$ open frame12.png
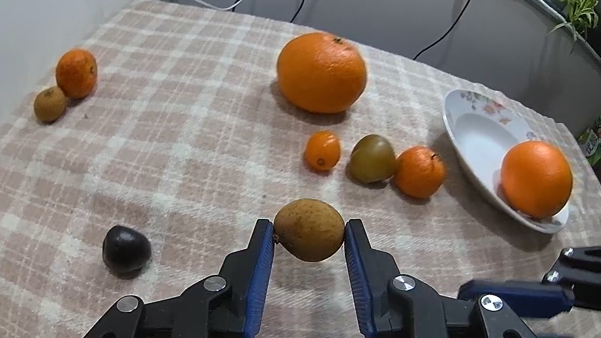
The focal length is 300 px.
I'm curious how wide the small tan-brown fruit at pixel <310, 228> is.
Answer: around 0.028 m
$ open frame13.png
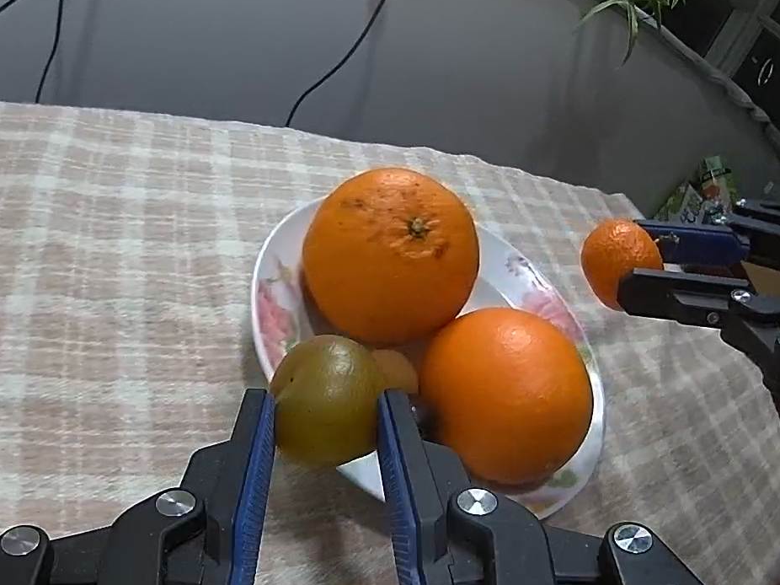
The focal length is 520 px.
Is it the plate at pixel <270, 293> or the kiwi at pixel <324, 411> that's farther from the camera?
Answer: the plate
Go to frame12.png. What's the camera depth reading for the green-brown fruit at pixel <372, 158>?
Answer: around 0.192 m
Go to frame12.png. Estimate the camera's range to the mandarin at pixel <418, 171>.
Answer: around 0.190 m
